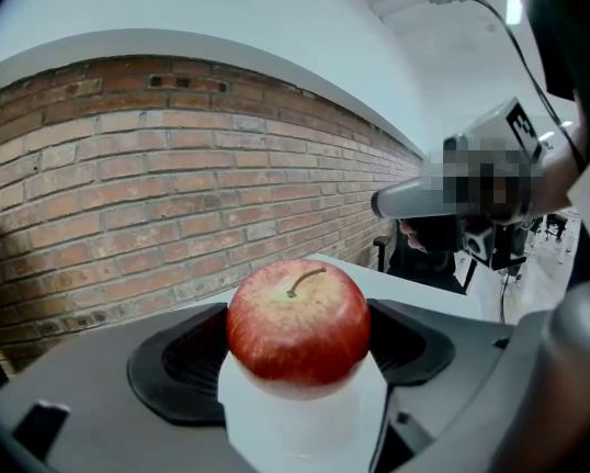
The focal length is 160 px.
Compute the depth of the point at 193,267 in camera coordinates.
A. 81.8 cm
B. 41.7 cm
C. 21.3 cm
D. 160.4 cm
B
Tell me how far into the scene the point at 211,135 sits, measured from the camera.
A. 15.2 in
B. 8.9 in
A
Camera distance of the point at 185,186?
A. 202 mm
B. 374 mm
B
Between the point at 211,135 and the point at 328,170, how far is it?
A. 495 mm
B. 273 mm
A
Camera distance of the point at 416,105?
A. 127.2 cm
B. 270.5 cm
A
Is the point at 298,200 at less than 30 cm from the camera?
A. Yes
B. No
B
